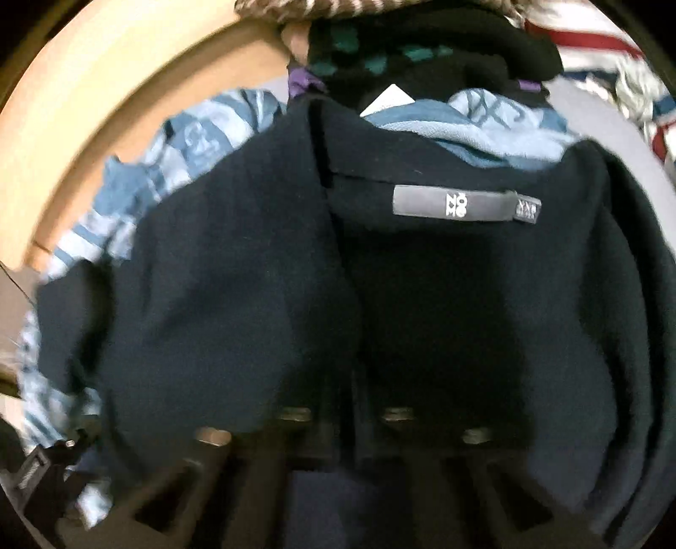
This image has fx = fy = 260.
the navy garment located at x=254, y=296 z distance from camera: 4.8in
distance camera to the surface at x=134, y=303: 5.5in
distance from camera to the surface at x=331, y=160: 4.2in
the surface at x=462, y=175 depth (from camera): 3.9in
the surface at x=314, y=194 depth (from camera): 4.3in
